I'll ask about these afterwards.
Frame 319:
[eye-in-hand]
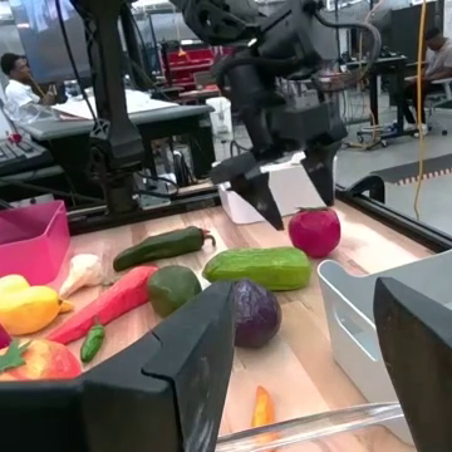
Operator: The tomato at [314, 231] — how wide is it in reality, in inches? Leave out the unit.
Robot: 2.6
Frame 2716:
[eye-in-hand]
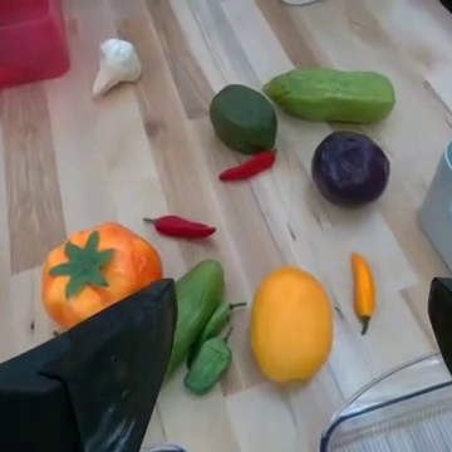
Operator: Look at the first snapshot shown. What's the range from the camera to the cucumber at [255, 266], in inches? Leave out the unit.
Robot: 17.5
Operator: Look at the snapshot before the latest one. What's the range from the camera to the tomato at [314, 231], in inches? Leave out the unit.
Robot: 19.8
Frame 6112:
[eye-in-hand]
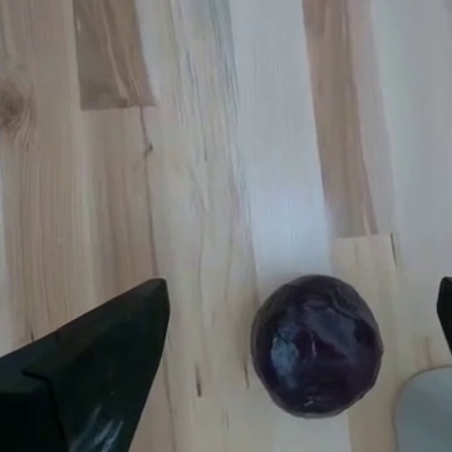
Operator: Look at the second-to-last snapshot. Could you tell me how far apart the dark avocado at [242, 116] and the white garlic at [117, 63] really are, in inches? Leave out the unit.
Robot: 6.1
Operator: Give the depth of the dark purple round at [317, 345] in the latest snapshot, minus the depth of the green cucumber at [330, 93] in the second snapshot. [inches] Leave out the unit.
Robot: -8.0
